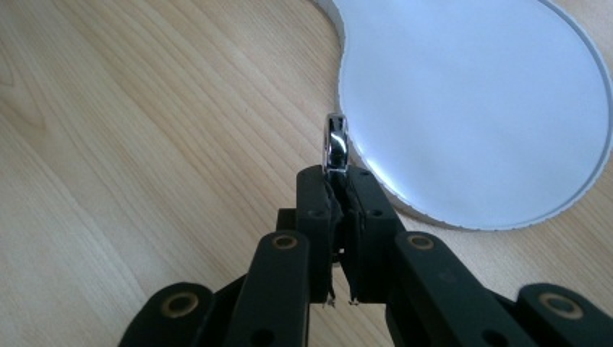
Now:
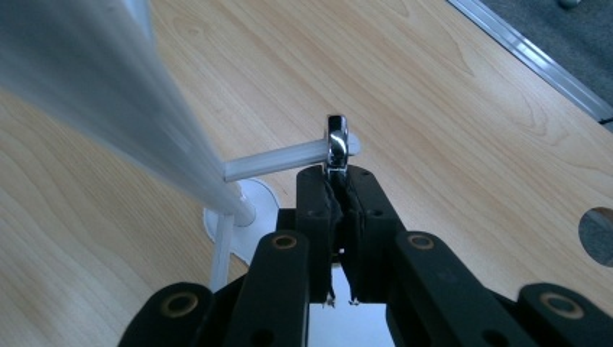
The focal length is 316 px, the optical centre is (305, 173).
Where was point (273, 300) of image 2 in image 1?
on the gripper
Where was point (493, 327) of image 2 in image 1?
on the gripper
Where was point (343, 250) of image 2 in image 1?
on the gripper
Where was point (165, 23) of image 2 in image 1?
out of view
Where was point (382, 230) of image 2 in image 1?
on the gripper
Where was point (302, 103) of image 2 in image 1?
out of view
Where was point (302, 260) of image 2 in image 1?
on the gripper
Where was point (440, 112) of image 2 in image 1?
out of view
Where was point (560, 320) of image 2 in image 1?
on the gripper
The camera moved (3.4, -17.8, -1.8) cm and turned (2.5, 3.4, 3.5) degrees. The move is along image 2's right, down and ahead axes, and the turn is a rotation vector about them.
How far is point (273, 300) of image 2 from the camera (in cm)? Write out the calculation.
In image 1: it moves with the camera, so can't triangulate
Estimated depth: about 5.5 cm
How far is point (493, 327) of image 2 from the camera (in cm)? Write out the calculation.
In image 1: it moves with the camera, so can't triangulate
Estimated depth: about 4.8 cm
